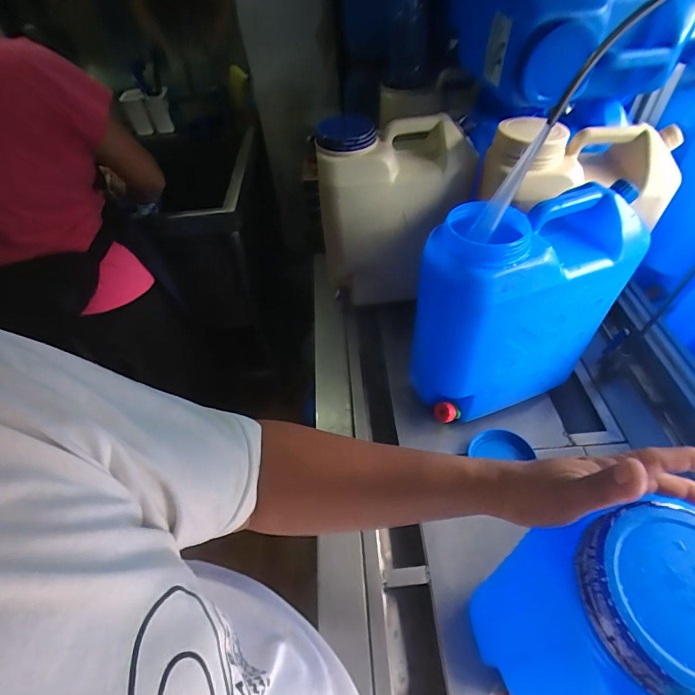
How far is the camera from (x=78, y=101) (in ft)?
2.010

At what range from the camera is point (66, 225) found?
678 millimetres

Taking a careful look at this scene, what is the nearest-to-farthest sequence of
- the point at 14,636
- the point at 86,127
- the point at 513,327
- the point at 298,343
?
the point at 14,636 → the point at 513,327 → the point at 86,127 → the point at 298,343

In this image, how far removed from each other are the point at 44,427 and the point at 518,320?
1.836ft

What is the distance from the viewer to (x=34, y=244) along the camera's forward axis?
673 millimetres

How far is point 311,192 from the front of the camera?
3.957 feet

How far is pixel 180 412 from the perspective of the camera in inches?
11.60

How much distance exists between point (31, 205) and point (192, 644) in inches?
28.16

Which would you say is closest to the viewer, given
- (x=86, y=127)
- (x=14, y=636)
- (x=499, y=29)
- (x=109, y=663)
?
(x=14, y=636)

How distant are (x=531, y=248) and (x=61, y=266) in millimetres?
815

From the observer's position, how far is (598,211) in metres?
0.576

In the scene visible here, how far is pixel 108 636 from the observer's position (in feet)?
0.556

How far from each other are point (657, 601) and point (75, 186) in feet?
2.925

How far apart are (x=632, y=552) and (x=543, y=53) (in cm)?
72.0

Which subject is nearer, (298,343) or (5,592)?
(5,592)

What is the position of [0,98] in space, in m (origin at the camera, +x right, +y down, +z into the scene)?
(-0.462, -0.331, 0.534)

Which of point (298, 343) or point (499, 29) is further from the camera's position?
point (298, 343)

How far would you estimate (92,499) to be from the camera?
0.623 ft

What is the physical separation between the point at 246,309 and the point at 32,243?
1.768 feet

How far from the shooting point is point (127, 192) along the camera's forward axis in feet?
3.100

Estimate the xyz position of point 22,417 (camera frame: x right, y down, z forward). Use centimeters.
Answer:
(-14.2, 3.0, 17.5)

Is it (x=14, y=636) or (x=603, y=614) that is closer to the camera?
(x=14, y=636)

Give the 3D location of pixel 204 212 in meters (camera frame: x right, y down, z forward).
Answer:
(-0.327, -0.307, 0.917)
